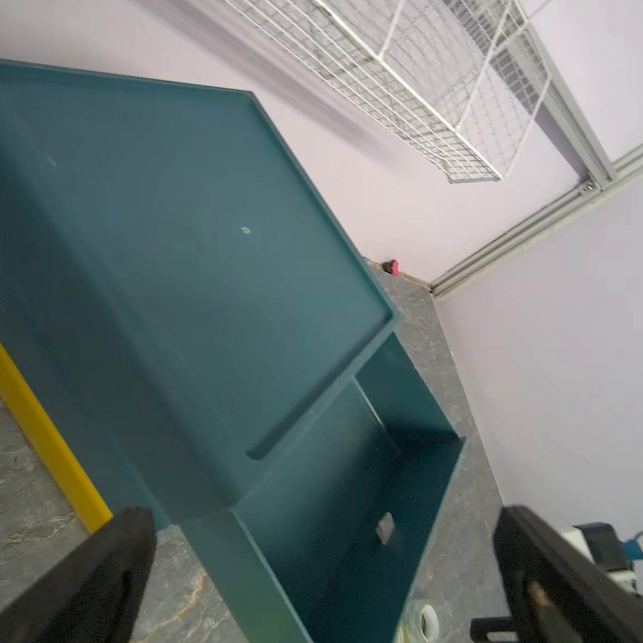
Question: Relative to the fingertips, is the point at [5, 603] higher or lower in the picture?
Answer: lower

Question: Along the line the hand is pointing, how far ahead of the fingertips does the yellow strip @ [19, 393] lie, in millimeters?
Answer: 134 millimeters

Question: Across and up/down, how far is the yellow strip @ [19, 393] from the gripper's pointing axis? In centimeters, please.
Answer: left: 19.9 centimeters / down: 6.3 centimeters

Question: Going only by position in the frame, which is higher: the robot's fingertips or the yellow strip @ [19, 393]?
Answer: the yellow strip @ [19, 393]

